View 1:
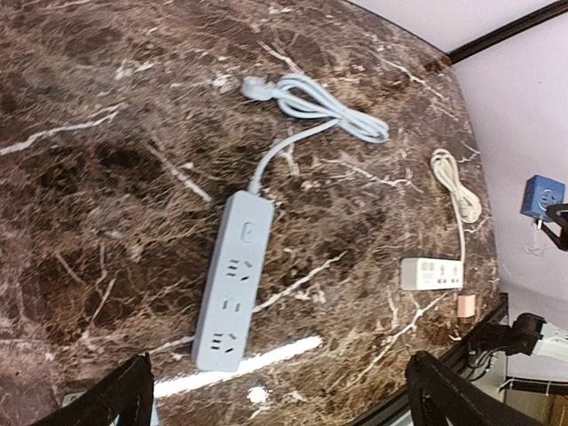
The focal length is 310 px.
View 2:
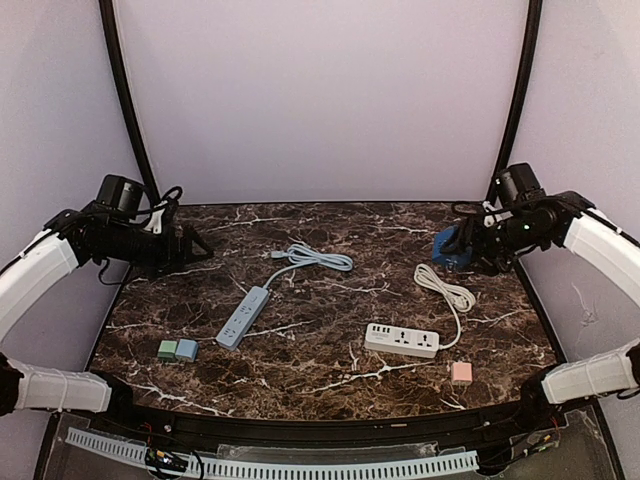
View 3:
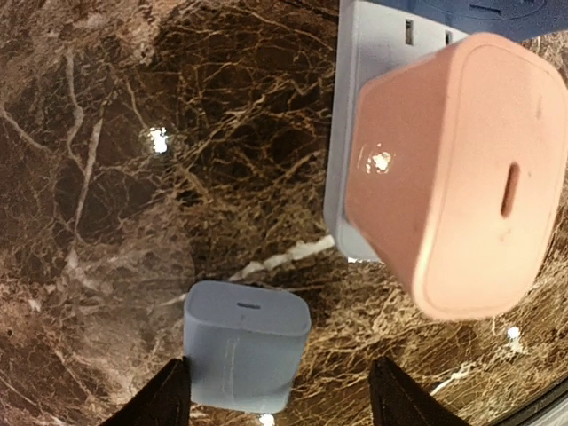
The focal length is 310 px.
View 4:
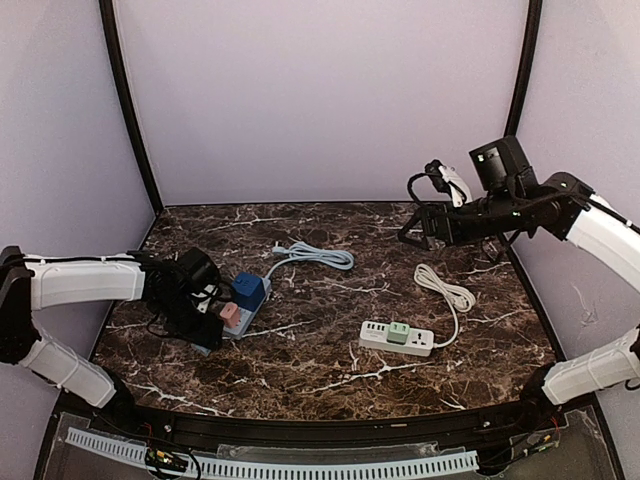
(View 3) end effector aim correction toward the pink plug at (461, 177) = right by 2.1 centimetres and up by 7.7 centimetres
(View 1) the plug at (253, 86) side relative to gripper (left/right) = left
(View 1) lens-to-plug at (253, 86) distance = 31.8 centimetres
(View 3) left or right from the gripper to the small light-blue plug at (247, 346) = left
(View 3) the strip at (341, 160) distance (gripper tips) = 7.1 centimetres
